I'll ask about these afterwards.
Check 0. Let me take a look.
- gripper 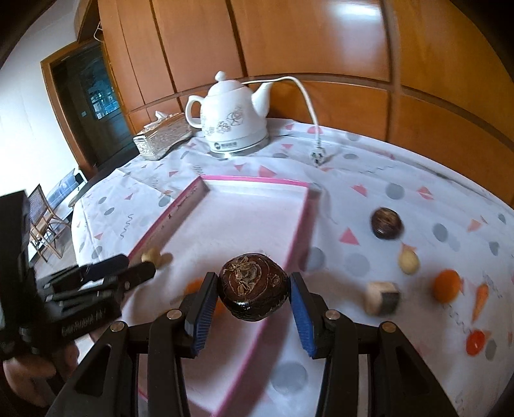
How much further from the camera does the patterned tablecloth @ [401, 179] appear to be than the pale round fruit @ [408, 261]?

~102 mm

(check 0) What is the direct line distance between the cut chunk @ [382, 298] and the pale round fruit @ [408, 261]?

~69 mm

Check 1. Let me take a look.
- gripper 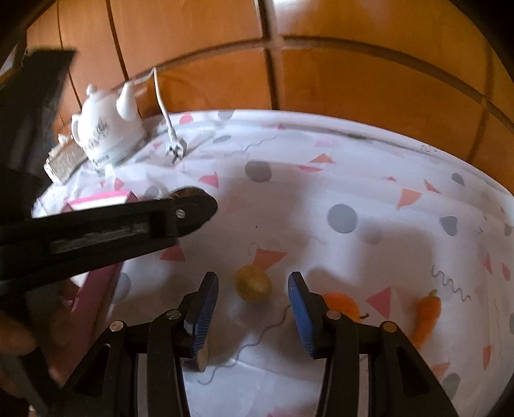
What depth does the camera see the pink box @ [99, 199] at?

~204 mm

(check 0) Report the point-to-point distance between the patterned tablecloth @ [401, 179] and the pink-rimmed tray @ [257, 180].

~253 mm

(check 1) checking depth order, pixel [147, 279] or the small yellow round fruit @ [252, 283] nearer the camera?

the small yellow round fruit @ [252, 283]

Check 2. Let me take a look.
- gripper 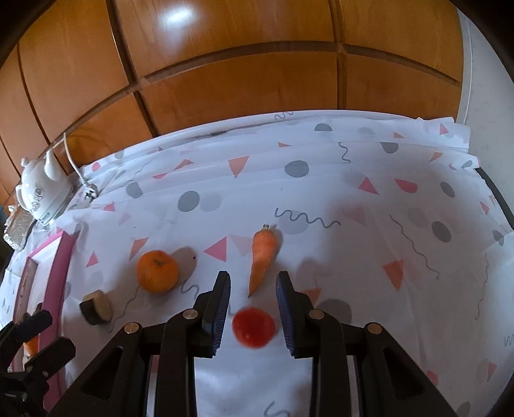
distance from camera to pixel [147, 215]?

~233 mm

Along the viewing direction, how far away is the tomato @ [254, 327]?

~115 mm

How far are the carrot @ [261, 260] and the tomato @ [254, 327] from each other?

~59 mm

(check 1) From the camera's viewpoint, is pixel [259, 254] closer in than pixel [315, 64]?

yep

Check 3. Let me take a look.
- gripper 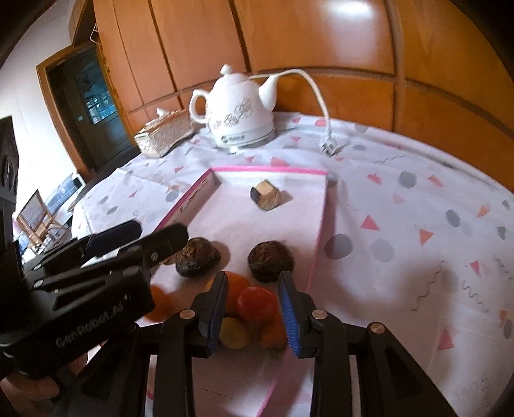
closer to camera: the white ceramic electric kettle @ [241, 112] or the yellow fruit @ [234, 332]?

the yellow fruit

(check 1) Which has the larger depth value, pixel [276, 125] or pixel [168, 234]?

pixel [276, 125]

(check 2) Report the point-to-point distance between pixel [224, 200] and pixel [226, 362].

~167 mm

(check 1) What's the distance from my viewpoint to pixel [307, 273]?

~146 mm

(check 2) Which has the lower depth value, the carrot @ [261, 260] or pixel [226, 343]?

pixel [226, 343]

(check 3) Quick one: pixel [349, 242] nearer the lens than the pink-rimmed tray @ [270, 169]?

yep

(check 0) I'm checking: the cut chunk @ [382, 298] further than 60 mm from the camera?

yep

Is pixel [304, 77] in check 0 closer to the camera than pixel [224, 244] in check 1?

nope

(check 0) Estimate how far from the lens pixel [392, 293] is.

~133 mm

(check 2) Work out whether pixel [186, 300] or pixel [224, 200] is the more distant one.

pixel [224, 200]

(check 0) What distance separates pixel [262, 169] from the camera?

~327 mm

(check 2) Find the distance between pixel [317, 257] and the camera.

~164 mm

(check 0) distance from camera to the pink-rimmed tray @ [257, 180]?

~283 mm

